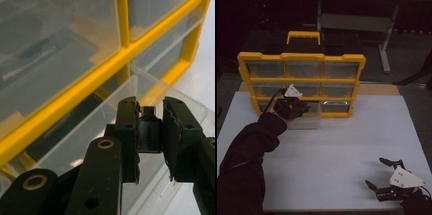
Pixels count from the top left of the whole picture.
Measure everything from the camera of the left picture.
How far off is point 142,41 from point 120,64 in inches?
1.16

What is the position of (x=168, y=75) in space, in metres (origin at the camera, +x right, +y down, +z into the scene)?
(0.085, -0.044, 0.259)

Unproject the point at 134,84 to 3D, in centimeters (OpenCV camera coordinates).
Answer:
(2.5, -2.1, 17.7)

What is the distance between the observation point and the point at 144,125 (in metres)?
0.09

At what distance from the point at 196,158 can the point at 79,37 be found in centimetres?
9.5

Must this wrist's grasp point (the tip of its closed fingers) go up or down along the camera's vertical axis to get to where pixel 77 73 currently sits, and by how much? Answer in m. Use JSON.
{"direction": "up", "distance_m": 0.031}

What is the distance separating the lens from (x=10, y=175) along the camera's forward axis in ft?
0.45

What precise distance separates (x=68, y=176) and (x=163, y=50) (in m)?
0.16

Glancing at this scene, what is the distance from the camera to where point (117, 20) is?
137 mm

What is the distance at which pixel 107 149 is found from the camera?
0.232 feet

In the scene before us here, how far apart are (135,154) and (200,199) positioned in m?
0.03

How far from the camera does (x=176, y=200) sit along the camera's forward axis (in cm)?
19.6

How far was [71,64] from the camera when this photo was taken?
0.422 feet

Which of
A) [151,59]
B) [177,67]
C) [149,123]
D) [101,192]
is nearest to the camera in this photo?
[101,192]

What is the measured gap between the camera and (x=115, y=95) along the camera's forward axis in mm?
163

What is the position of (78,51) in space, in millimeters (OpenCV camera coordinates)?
(-18, -36, 127)

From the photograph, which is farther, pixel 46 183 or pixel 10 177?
pixel 10 177

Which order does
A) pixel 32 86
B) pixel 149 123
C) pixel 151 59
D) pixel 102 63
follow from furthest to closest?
pixel 151 59, pixel 102 63, pixel 32 86, pixel 149 123

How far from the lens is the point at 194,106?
135mm

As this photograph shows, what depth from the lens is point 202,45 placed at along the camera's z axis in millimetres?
321

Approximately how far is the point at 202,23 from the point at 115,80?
0.13 metres

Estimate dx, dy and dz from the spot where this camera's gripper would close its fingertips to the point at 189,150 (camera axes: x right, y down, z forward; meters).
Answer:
(0.009, 0.009, -0.038)

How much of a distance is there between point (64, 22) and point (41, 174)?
8.1 centimetres

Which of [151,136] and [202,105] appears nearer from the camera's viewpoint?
[151,136]

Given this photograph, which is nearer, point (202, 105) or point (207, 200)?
point (207, 200)

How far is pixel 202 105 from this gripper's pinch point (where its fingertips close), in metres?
0.05

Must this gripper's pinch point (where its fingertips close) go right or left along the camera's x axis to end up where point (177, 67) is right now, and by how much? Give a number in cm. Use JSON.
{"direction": "right", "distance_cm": 7.6}
